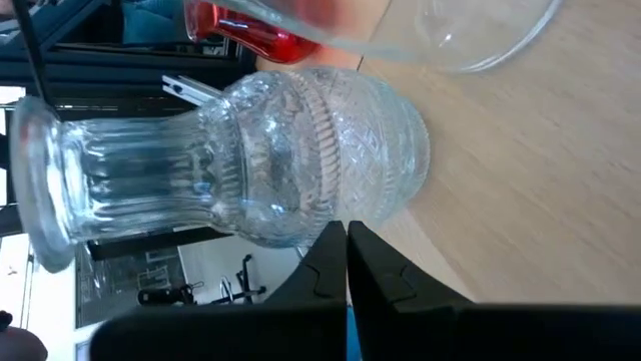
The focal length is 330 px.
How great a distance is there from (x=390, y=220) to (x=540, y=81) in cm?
8.8

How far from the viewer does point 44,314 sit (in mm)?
3101

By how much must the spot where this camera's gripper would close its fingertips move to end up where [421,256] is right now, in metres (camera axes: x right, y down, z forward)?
(0.036, 0.017, 0.037)

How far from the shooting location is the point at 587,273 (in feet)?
0.302

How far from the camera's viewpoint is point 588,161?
8.8cm

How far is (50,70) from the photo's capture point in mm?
317

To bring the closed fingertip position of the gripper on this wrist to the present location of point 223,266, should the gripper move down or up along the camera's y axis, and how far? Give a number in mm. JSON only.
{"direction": "down", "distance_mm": 901}

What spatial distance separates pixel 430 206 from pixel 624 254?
0.209 ft

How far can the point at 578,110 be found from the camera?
0.089 meters

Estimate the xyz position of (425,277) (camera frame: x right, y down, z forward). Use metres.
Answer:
(0.022, 0.020, 0.066)

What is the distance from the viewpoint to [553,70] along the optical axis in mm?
92

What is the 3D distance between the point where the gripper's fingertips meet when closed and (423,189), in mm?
48

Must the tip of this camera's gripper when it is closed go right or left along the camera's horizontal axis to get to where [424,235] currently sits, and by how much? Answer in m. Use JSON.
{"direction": "right", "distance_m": 0.036}

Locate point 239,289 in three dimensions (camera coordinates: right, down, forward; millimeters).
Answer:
(-747, 1040, 3027)

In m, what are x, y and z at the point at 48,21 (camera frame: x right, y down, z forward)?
(-0.250, -0.145, 0.296)

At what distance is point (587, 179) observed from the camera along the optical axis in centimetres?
8.9

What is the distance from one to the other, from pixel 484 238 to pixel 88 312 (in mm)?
4261

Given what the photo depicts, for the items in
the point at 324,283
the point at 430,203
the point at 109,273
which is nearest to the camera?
the point at 324,283

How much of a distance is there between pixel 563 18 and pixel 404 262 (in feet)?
0.266

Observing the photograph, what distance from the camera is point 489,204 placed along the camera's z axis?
4.53 inches

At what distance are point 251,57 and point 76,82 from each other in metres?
0.192

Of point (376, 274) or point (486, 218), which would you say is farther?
point (486, 218)

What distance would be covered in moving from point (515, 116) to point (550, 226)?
0.036 m

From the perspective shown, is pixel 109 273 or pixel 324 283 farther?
pixel 109 273

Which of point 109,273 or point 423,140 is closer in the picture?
point 423,140

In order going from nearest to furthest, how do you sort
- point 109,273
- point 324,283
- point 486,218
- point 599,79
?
point 324,283 < point 599,79 < point 486,218 < point 109,273

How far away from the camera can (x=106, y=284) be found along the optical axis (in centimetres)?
347.6
